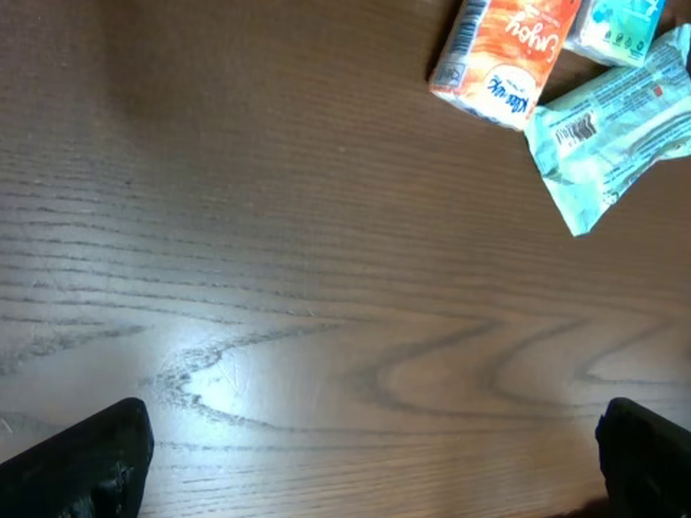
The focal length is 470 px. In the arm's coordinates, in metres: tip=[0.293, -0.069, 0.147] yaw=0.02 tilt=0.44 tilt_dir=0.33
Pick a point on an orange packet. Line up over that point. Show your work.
Orange packet: at (508, 33)
Going straight down, the gripper lands at: (239, 233)
Offset right in the picture ~ 0.124 m
Offset up in the picture ~ 0.094 m
Picture right, in the arm's axes = (cos(yaw), sin(yaw)) = (cos(0.02), sin(0.02)) = (1.000, 0.020)
Picture up, in the arm's axes = (-sin(yaw), cos(yaw)) = (-0.020, 1.000)
Move = offset right * picture right + offset up * picture up = 0.124 * (1.000, 0.020) + 0.094 * (-0.020, 1.000) = (0.122, 0.096) m
Goal = tip + move = (0.293, -0.069) + (0.122, 0.096) = (0.415, 0.027) m
Length of the move = sqrt(0.122**2 + 0.096**2) = 0.155 m
Lined up before the move (within 0.02 m)? 0.155 >= 0.02, so no
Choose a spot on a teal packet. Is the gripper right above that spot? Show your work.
Teal packet: at (628, 123)
Going straight down, the gripper lands at: (239, 233)
Offset right in the picture ~ 0.215 m
Offset up in the picture ~ 0.054 m
Picture right, in the arm's axes = (cos(yaw), sin(yaw)) = (cos(0.02), sin(0.02)) = (1.000, 0.020)
Picture up, in the arm's axes = (-sin(yaw), cos(yaw)) = (-0.020, 1.000)
Move = offset right * picture right + offset up * picture up = 0.215 * (1.000, 0.020) + 0.054 * (-0.020, 1.000) = (0.214, 0.058) m
Goal = tip + move = (0.293, -0.069) + (0.214, 0.058) = (0.507, -0.011) m
Length of the move = sqrt(0.214**2 + 0.058**2) = 0.222 m
Lined up (within 0.02 m)? 0.222 >= 0.02, so no
